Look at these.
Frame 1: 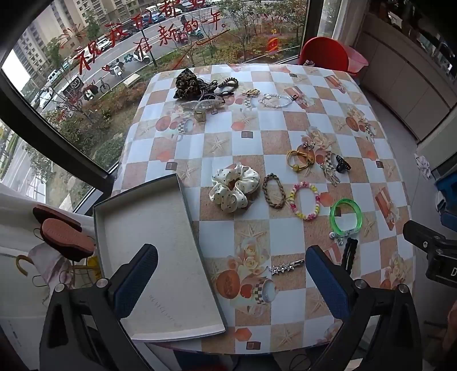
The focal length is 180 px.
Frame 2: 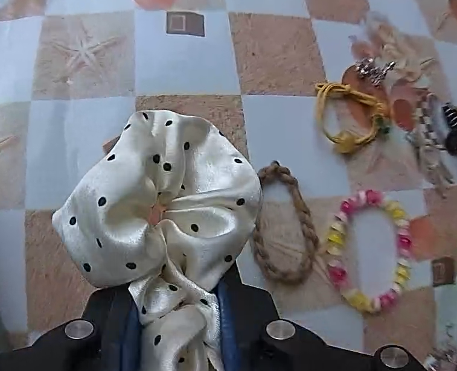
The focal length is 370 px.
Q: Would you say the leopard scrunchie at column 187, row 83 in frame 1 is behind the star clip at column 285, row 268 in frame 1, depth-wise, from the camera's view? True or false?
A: True
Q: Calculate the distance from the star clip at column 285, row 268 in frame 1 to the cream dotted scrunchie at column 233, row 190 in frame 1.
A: 16.5 centimeters
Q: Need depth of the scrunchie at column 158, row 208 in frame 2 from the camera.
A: 9.9 centimeters
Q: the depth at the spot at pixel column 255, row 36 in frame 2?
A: 24.7 centimeters
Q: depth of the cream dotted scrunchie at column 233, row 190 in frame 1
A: 30.5 centimeters
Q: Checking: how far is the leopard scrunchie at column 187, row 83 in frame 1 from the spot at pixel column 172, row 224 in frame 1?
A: 36.7 centimeters
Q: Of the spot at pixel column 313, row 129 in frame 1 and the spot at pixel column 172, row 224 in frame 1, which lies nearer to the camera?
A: The spot at pixel column 172, row 224 in frame 1
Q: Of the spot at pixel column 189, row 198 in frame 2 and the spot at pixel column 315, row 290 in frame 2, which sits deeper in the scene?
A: The spot at pixel column 315, row 290 in frame 2
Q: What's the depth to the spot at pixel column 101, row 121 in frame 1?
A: 137.6 centimeters
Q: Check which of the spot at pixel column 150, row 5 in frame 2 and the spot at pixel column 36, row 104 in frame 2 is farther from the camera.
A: The spot at pixel column 150, row 5 in frame 2
